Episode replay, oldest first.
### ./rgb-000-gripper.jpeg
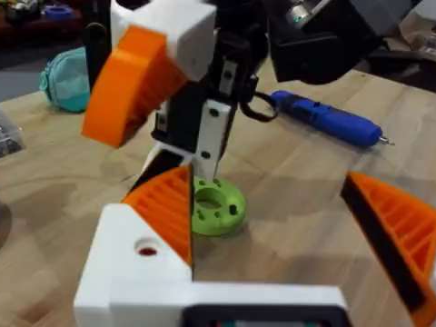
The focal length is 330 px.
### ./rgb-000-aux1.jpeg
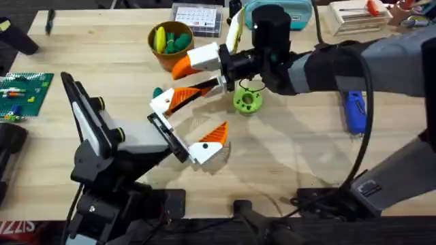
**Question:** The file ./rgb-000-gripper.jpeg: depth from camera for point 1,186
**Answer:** 0.354 metres

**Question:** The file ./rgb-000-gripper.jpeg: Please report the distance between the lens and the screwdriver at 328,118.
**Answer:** 0.516 metres

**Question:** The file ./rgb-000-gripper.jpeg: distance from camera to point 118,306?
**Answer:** 0.083 metres

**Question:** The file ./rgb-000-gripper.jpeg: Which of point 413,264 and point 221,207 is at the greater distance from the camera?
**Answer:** point 221,207

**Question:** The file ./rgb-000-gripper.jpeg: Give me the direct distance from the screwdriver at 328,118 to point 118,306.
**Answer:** 0.484 metres

